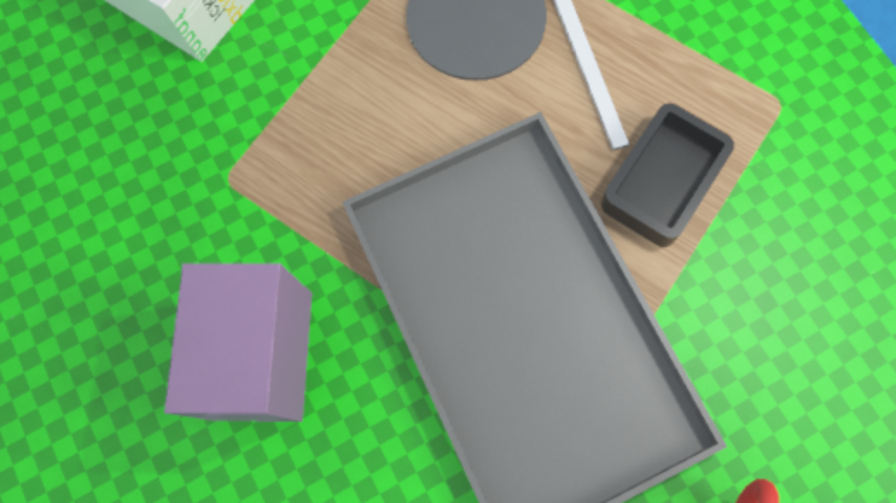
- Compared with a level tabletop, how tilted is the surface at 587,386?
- 0°
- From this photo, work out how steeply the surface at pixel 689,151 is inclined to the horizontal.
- 0°
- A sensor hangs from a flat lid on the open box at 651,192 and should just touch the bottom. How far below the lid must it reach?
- 16 mm
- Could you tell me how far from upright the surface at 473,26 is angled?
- 90°
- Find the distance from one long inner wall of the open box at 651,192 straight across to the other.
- 41 mm
